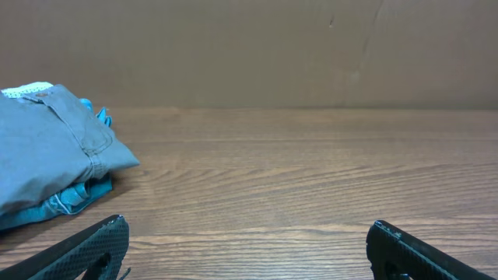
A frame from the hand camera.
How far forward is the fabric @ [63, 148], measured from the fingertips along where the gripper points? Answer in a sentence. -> The gripper's remaining advance to be level with the fabric @ [63, 148] is 7.2 in.
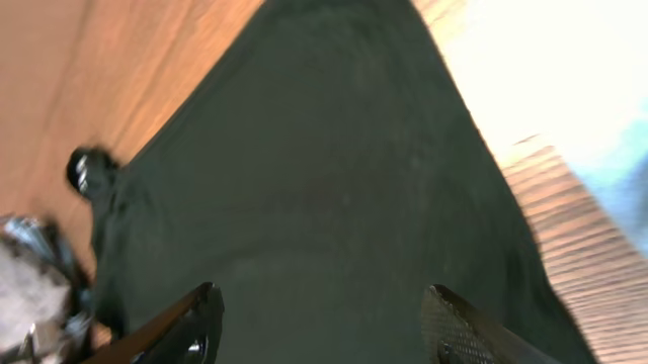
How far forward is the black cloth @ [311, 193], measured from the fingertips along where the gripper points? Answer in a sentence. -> The gripper's remaining advance to be level with the black cloth @ [311, 193] is 6.3 in.
